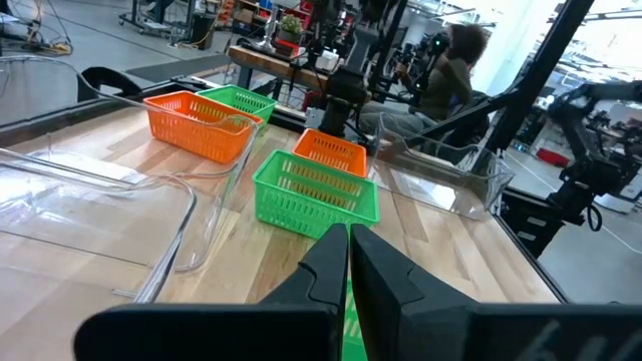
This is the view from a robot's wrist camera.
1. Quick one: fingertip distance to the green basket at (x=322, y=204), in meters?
About 0.265 meters straight-line.
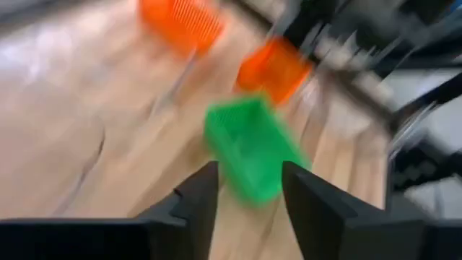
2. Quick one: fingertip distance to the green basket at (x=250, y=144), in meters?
About 0.327 meters straight-line.
